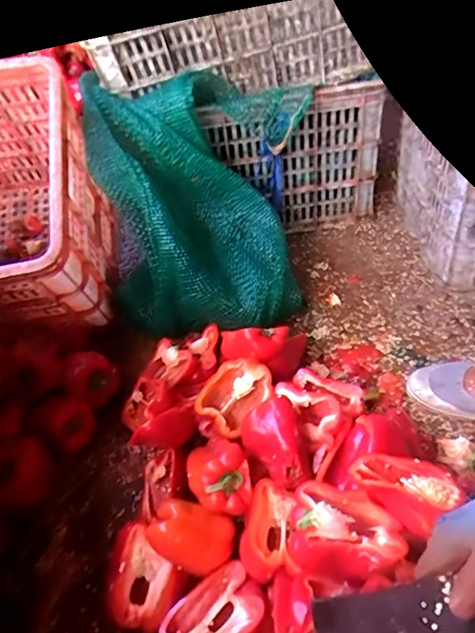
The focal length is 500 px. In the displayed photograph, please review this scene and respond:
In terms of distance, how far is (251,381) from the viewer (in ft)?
2.144

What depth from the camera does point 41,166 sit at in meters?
1.006

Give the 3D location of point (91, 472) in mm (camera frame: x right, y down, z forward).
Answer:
(-202, 216, 686)

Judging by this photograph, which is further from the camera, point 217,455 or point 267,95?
point 267,95

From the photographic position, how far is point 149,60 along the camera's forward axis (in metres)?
0.809

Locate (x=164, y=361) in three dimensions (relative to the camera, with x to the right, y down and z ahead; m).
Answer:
(-0.116, 0.071, 0.787)

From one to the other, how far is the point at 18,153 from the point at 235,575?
2.631 feet

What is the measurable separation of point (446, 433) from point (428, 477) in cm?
17.4

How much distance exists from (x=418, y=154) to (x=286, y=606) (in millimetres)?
753

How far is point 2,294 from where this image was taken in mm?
689

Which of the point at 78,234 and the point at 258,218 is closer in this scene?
the point at 78,234

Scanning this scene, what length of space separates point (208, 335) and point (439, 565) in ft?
1.553

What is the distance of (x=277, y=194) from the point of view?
0.962 meters

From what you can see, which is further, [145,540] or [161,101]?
[161,101]

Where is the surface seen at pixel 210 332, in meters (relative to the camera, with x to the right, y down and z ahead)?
(-0.044, 0.026, 0.800)

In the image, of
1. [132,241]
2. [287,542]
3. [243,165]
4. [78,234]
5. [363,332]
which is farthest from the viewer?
[132,241]

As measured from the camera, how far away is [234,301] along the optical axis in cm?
78.4

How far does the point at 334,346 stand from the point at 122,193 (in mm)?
420

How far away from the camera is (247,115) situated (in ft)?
2.686

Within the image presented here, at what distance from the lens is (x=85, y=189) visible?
0.805 metres

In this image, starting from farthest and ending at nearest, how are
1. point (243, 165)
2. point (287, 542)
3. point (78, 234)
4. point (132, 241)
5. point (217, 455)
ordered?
1. point (132, 241)
2. point (243, 165)
3. point (78, 234)
4. point (217, 455)
5. point (287, 542)

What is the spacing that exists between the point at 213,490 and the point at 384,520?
0.180 metres

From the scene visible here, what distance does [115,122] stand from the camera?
790mm
